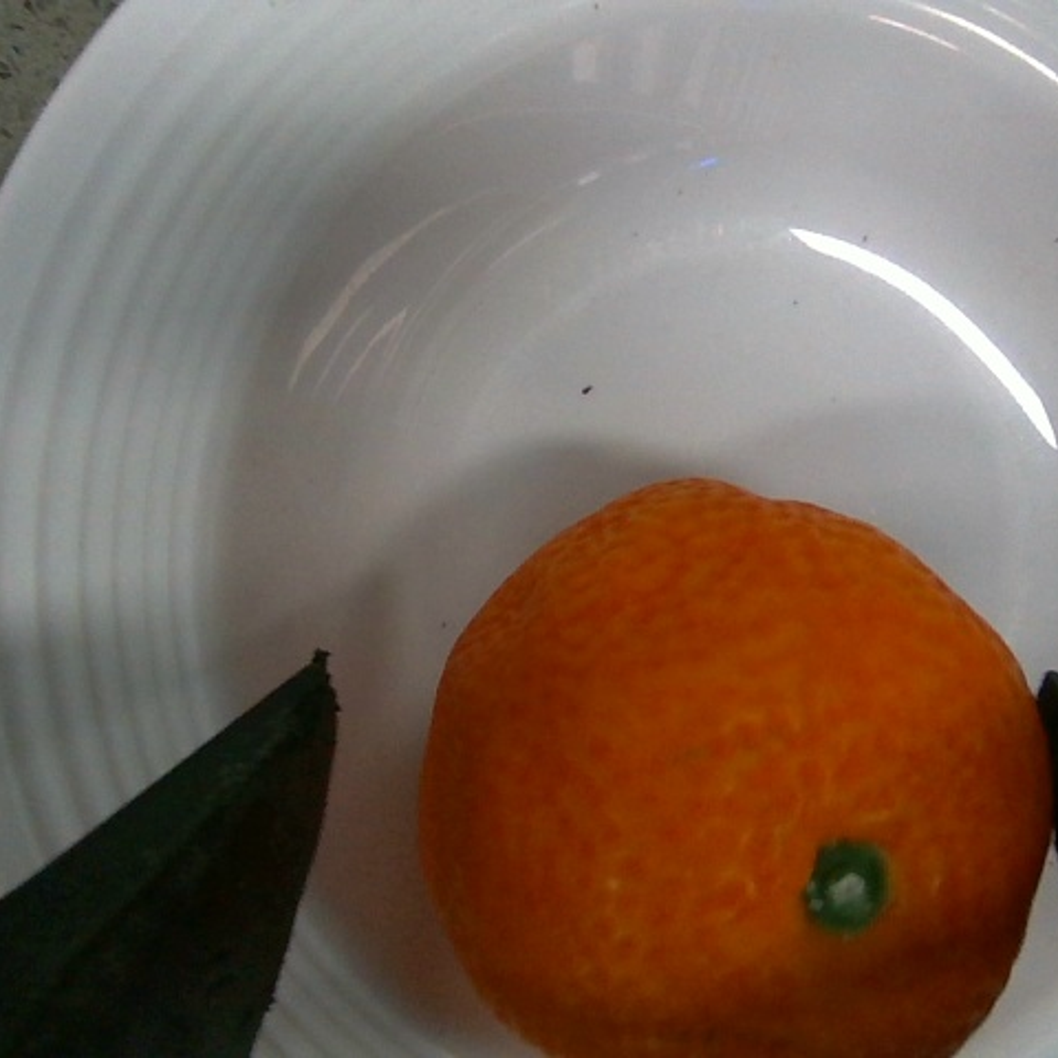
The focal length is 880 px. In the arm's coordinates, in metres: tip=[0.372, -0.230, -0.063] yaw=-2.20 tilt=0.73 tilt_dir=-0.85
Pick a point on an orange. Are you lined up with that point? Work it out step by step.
Orange: pixel (741, 763)
Spot straight below the gripper: (683, 702)
Error right in the picture ~ -0.002 m
Error up in the picture ~ -0.005 m
Picture right, in the arm's axes = (cos(yaw), sin(yaw)) = (cos(-2.20), sin(-2.20)) = (-0.589, -0.808)
Picture up, in the arm's axes = (-sin(yaw), cos(yaw)) = (0.808, -0.589)
Move = error right * picture right + error up * picture up = -0.002 * (-0.589, -0.808) + (-0.005) * (0.808, -0.589) = (-0.003, 0.005) m
New position = tip + move = (0.372, -0.230) + (-0.003, 0.005) = (0.369, -0.225) m
Distance to move = sqrt((-0.003)**2 + 0.005**2) = 0.006 m
Lined up (within 0.02 m)? 0.006 < 0.02, so yes
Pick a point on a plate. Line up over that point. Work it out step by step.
Plate: pixel (179, 397)
Spot straight below the gripper: (683, 702)
Error right in the picture ~ -0.060 m
Error up in the picture ~ 0.034 m
Picture right, in the arm's axes = (cos(yaw), sin(yaw)) = (cos(-2.20), sin(-2.20)) = (-0.589, -0.808)
Picture up, in the arm's axes = (-sin(yaw), cos(yaw)) = (0.808, -0.589)
Move = error right * picture right + error up * picture up = -0.060 * (-0.589, -0.808) + 0.034 * (0.808, -0.589) = (0.063, 0.028) m
New position = tip + move = (0.372, -0.230) + (0.063, 0.028) = (0.435, -0.202) m
Distance to move = sqrt(0.063**2 + 0.028**2) = 0.069 m
Lined up before moving (within 0.02 m)? 0.069 >= 0.02, so no
